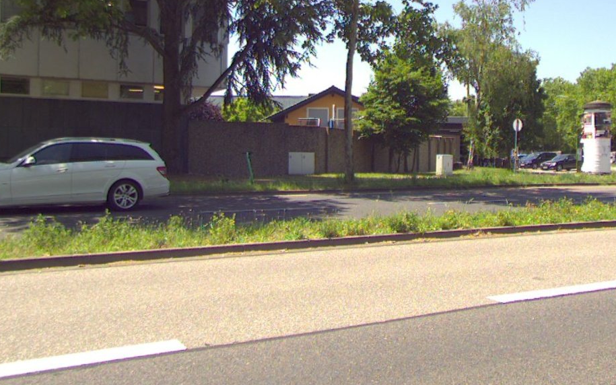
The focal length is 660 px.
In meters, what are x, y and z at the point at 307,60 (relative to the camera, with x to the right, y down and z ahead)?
(-0.02, -4.70, 24.25)

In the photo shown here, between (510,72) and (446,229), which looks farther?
(510,72)

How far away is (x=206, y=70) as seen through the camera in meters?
28.6

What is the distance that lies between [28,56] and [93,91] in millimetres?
2847

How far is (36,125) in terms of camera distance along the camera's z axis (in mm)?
25936

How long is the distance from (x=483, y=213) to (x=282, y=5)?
437 inches

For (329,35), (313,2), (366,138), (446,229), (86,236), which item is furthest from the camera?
(366,138)

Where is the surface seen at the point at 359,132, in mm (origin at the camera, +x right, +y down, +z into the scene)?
(2765, -3157, 35792)

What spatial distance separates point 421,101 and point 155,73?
1405cm

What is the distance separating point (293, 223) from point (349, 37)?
38.7 ft

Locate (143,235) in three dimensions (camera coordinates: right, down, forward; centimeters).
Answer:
(-219, 55, 893)

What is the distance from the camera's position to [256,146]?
30.7m

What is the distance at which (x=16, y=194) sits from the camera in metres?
12.7

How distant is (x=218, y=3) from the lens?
24314 mm

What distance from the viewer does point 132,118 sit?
27.7 meters

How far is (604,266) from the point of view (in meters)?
7.87

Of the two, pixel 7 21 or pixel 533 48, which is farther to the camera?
pixel 533 48

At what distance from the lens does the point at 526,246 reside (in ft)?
30.7

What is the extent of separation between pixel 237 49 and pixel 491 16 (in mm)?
24136

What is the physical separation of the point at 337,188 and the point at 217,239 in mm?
10895

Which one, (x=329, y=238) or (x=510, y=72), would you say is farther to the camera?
(x=510, y=72)

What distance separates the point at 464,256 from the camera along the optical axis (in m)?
8.51

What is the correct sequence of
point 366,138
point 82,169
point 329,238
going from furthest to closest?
point 366,138 → point 82,169 → point 329,238
